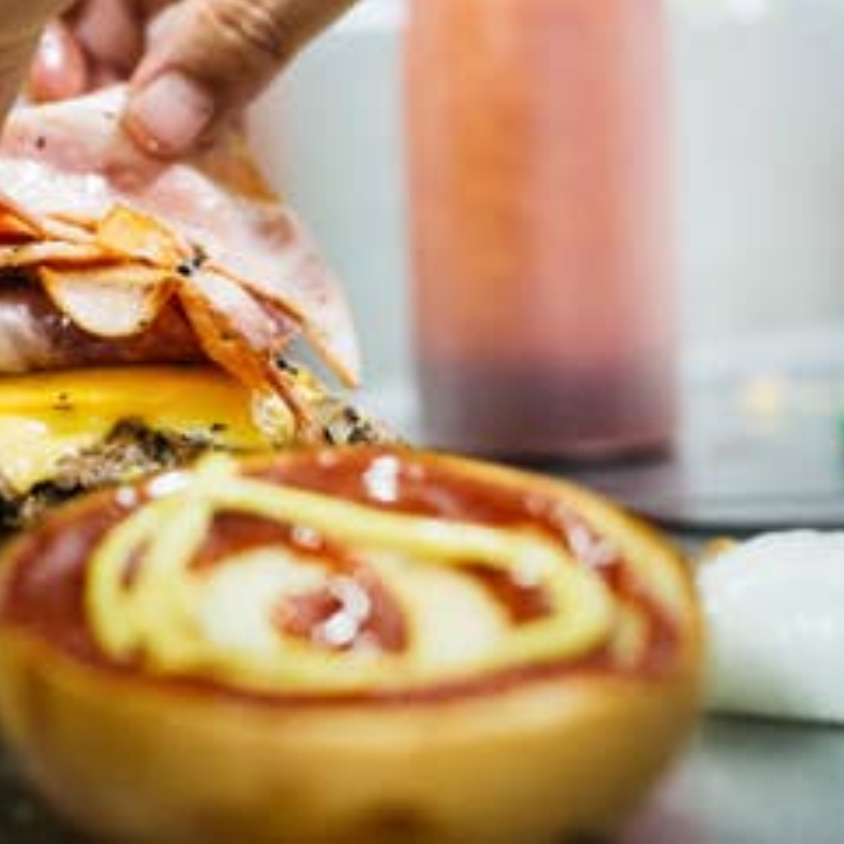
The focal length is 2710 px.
Operator: The melted cheese slice vs the plastic container, which is nearer the lens?
Robot: the melted cheese slice
Operator: Tell me how far into the scene the yellow mustard swirl sits, measured from the camera.
Robot: around 0.395m
Operator: What distance is the surface at 180,183 from the camera at?
Robot: around 0.571m
